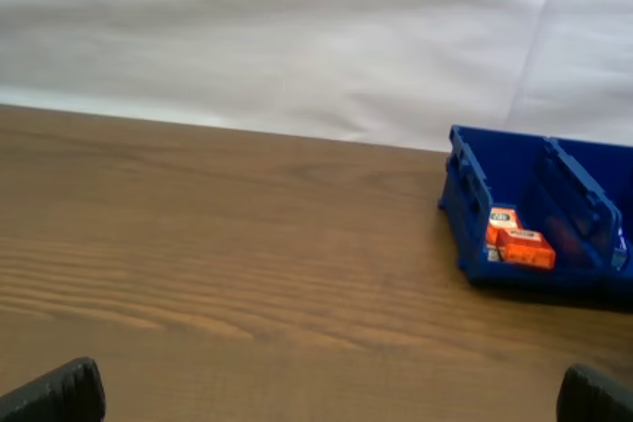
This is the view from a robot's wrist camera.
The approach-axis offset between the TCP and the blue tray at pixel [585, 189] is 296 mm.
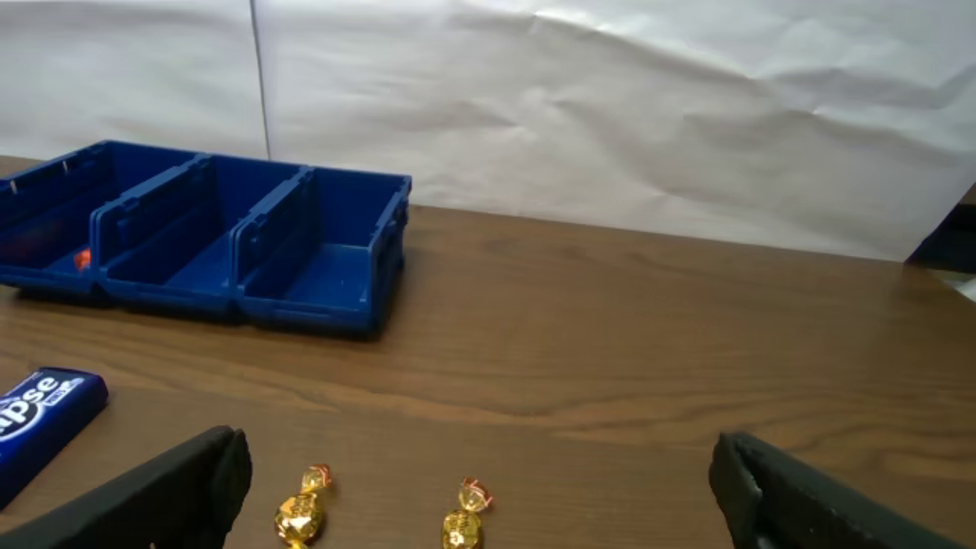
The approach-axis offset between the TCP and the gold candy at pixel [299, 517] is 85 mm.
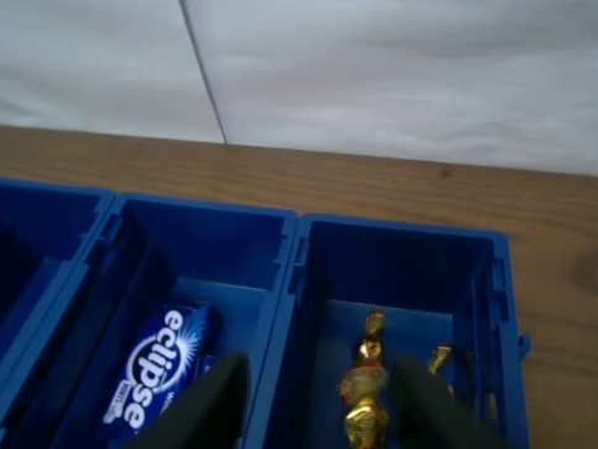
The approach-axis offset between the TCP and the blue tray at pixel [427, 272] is 111 mm.
